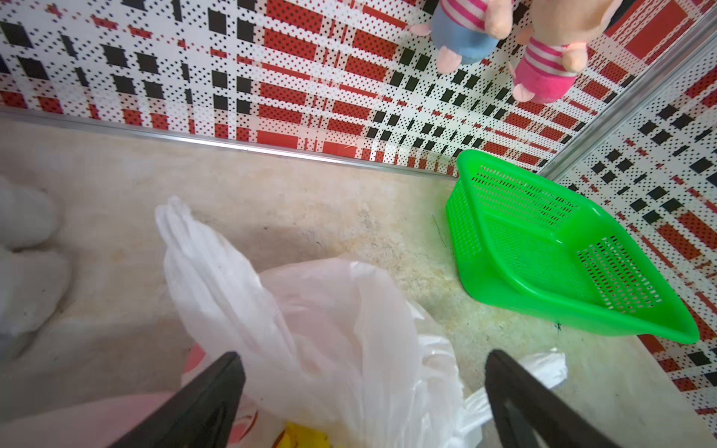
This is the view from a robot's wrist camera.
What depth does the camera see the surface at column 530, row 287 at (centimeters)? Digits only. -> 28.3
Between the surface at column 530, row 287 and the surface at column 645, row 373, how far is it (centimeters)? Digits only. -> 34.3
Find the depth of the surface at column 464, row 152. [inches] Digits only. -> 16.8
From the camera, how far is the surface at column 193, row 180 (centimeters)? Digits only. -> 32.0
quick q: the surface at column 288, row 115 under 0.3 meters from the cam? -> no
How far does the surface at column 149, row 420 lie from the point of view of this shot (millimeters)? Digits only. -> 63
